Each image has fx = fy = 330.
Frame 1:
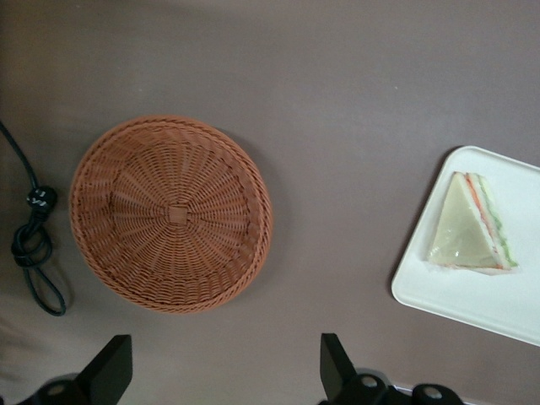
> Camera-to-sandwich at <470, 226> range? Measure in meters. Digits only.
0.453
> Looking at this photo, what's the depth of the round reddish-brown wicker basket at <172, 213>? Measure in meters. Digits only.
0.504
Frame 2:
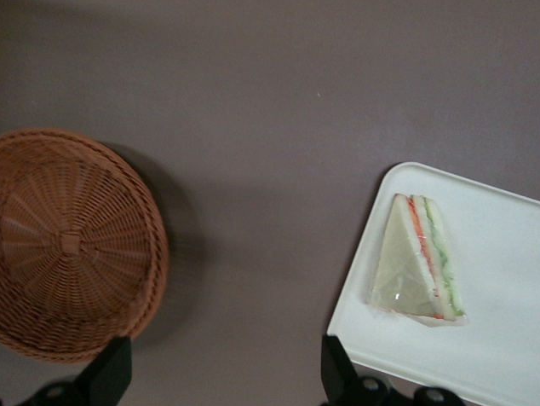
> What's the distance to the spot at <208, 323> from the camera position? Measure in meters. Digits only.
0.443
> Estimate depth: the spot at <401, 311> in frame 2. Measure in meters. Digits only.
0.392
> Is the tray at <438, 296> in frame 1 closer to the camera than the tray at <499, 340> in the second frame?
no
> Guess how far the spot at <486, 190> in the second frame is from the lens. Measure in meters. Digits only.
0.389
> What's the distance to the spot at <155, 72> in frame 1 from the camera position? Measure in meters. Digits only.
0.473
